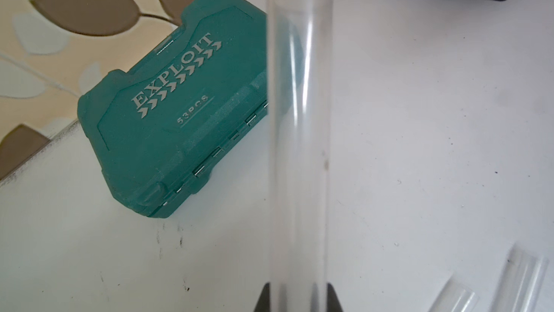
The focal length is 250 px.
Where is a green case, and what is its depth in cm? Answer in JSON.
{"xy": [180, 102], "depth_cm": 26.7}
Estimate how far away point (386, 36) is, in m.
0.31
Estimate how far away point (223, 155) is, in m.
0.28
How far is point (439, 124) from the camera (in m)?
0.25
